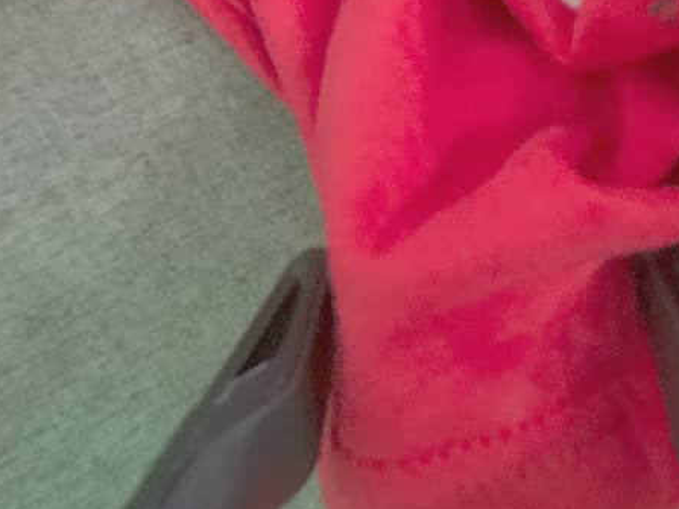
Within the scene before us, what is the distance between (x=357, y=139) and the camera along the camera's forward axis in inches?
3.37

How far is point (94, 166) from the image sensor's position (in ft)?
0.414

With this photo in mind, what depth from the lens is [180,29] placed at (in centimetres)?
12.6

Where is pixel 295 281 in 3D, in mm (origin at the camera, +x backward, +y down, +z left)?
(-99, 3, 5)

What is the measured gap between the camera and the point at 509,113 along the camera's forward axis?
0.287ft

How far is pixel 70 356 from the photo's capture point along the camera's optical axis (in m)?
0.128

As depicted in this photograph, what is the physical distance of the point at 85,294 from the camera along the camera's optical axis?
5.02 inches

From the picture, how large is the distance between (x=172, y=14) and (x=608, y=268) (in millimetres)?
81

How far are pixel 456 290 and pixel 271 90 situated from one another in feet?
0.189

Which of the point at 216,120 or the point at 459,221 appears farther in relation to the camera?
the point at 216,120

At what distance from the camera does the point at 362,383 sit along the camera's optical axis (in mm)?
92

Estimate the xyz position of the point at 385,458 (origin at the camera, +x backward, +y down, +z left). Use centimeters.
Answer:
(-9.8, 2.5, -0.6)

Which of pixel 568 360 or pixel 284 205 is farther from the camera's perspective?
pixel 284 205

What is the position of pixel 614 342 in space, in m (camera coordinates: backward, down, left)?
(-0.096, 0.012, -0.036)

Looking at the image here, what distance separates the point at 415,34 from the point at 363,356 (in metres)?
0.038

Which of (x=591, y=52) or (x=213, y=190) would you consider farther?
(x=213, y=190)

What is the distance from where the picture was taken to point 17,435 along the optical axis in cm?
12.9

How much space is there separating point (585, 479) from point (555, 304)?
0.086 feet

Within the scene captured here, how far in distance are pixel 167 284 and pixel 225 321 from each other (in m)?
0.011

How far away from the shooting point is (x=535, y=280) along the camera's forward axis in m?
0.085
